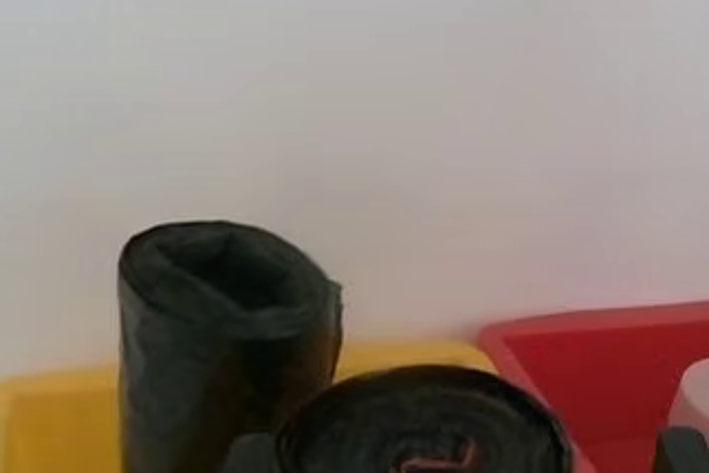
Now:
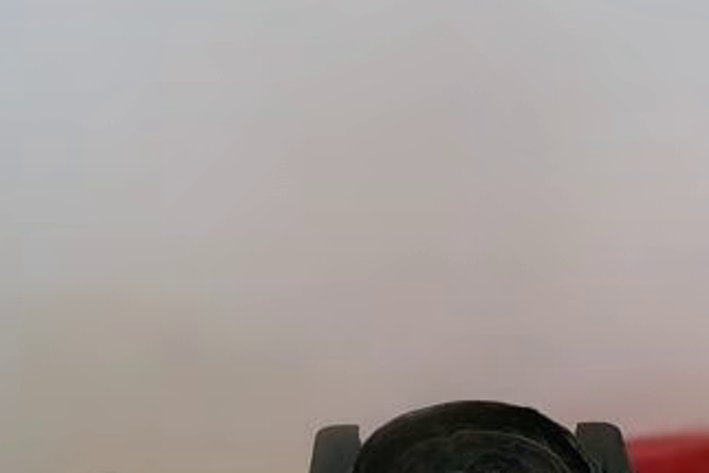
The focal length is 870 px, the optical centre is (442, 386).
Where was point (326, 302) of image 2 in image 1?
[435, 99]
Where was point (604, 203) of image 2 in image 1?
out of view
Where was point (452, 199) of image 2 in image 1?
out of view
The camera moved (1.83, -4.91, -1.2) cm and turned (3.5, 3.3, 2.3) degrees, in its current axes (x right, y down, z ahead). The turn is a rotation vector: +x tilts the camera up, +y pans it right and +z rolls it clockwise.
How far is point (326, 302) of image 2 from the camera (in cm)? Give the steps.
Match in image 1: (435, 99)
Lens distortion: small
Without the rotation = (435, 99) rotated by (-3.5, -3.3, -2.3) degrees = (375, 158)
Parallax in y = 158 - 302 = -144 px
Pixels from centre = 158 - 386 = -228 px
Depth = (focal length * move down - pixels from centre * move ahead) / parallax = (870 * (-4.91) - (-228) * (-1.2)) / (-144) = (-4271.7 - 273.6) / (-144) = -4545.3 / (-144) = 31.6 cm
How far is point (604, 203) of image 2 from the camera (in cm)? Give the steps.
Match in image 1: out of view, so can't triangulate
Depth ~ 34.7 cm
